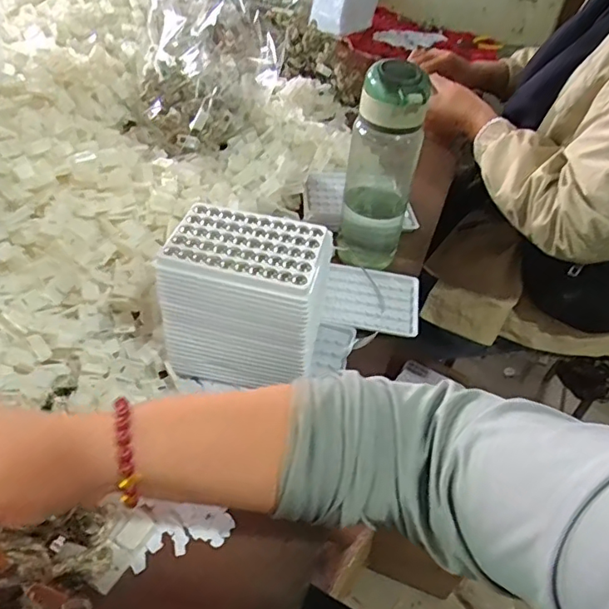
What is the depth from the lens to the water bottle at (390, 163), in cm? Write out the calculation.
Edge pixels: (403, 59), (355, 266)
Real size across the line of sight ≈ 22.5 cm
Size in pixels = √((403 − 355)² + (266 − 59)²) = 212 px
Focal length ≈ 540 px
Distance from the camera = focal length × real size / size in pixels = 540 × 22.5 / 212 = 57.3 cm
